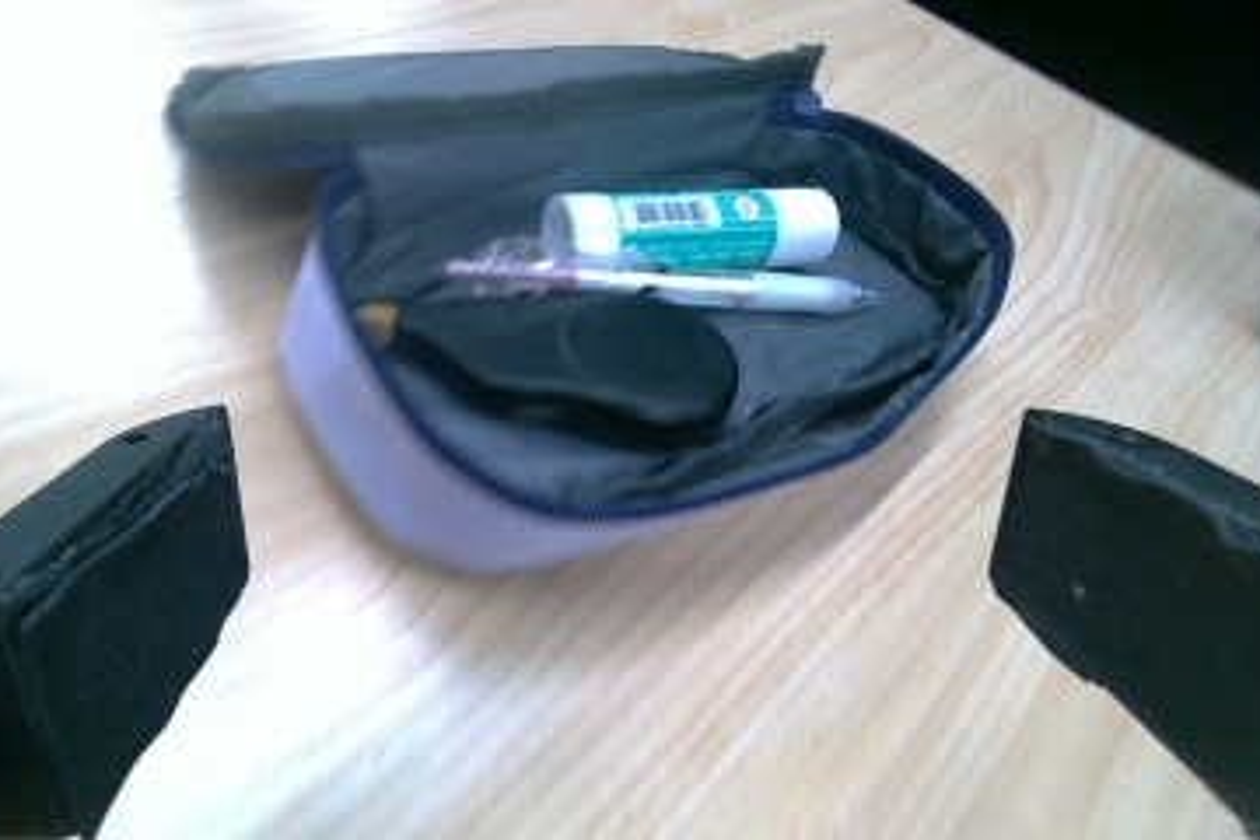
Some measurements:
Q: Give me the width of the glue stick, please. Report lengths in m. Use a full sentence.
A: For the glue stick, the width is 0.022 m.
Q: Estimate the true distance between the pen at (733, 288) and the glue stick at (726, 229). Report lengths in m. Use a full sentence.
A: The pen at (733, 288) and the glue stick at (726, 229) sit about 0.018 m from each other.
